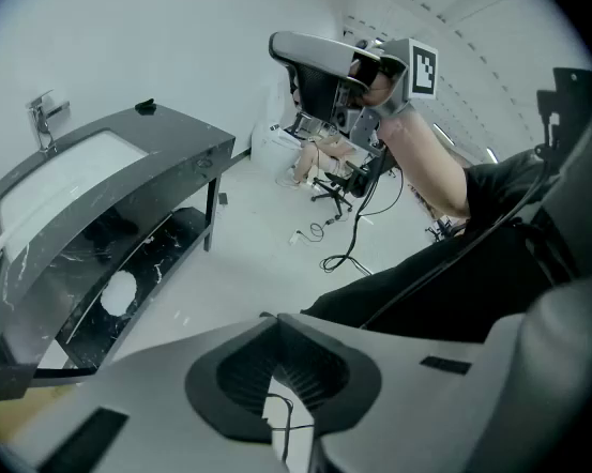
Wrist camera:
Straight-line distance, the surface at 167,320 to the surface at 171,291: twenty-two centimetres.
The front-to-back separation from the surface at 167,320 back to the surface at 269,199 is one hundred thirteen centimetres.
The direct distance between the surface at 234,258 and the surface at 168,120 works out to one hundred fourteen centimetres.
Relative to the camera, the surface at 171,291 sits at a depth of ninety-seven centimetres.
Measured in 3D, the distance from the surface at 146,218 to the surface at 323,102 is fifty-four centimetres.
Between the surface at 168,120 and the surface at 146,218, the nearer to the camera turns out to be the surface at 146,218.
